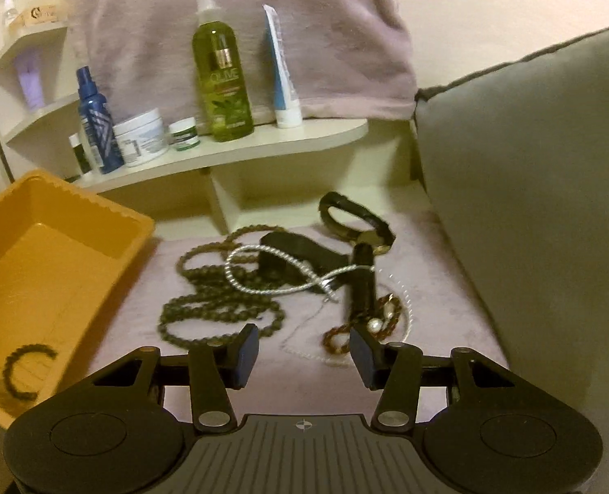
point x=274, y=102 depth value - 11.9 inches
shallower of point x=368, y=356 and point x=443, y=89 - Point x=368, y=356
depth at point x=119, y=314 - 10.1 inches
